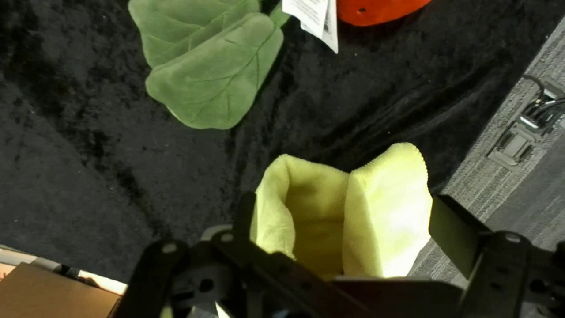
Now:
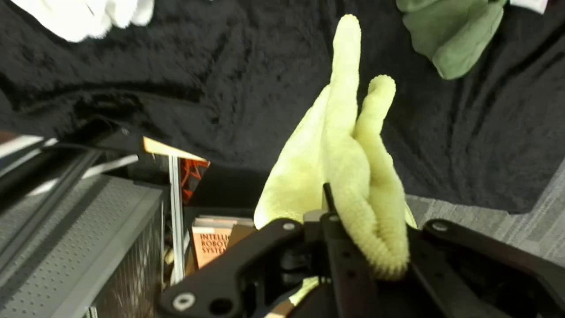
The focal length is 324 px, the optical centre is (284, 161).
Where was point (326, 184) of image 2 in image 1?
moved
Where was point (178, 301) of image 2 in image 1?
on the gripper
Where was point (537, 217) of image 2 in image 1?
hidden
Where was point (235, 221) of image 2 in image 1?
[28, 257]
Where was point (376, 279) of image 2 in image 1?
on the gripper
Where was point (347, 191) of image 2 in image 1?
moved
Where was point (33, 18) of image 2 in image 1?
out of view
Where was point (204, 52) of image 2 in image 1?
out of view
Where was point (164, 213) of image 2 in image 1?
out of view
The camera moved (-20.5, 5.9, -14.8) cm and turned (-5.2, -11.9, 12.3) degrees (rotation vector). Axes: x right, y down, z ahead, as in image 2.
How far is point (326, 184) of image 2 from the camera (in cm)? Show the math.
Match in image 1: it moved, so can't triangulate
Depth ~ 14.5 cm
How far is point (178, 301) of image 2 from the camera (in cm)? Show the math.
Match in image 1: it moves with the camera, so can't triangulate
Depth ~ 8.4 cm
